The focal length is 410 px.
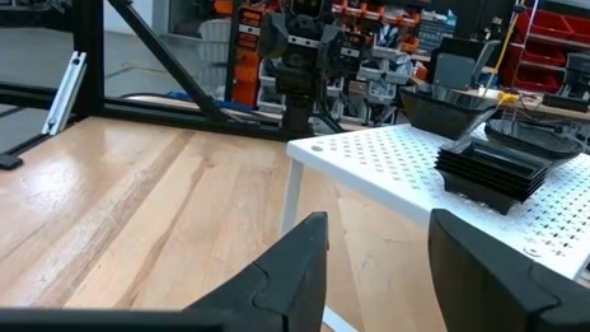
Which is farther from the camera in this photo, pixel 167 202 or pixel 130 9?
pixel 130 9

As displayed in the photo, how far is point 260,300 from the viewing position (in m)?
0.062

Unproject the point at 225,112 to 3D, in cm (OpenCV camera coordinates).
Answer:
(-11.2, -8.9, 68.7)

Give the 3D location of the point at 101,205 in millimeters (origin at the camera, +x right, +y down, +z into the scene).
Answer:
(-183, 37, 409)

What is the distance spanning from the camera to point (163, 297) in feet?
1.032

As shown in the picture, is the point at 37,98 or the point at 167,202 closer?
the point at 167,202

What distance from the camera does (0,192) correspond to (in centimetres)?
40.0

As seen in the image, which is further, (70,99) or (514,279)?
(70,99)

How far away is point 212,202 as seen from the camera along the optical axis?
44.8 cm

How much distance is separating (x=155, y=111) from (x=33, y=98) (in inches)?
6.54

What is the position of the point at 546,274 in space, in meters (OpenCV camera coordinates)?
(0.042, 0.018, 0.065)

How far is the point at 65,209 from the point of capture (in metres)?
0.395

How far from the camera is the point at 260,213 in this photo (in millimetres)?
445

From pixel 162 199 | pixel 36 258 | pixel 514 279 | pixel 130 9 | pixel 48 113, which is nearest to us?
pixel 514 279

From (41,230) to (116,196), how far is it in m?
0.078

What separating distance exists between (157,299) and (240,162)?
266mm

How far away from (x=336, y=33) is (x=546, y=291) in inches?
22.08

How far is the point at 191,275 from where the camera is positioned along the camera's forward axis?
0.340 m

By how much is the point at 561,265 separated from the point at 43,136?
0.554 meters

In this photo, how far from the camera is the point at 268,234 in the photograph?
412 mm

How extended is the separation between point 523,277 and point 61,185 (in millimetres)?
453

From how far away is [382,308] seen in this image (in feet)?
1.115

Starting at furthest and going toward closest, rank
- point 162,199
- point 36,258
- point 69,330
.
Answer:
point 162,199
point 36,258
point 69,330
